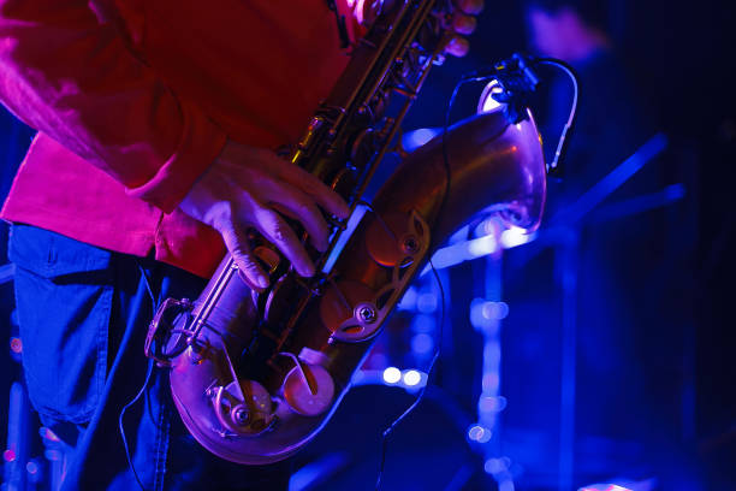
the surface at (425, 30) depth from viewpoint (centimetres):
91.8
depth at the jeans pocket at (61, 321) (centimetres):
69.7
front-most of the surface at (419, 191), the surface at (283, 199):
surface at (283, 199)
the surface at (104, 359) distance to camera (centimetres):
68.4
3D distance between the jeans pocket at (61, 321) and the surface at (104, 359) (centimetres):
6.3
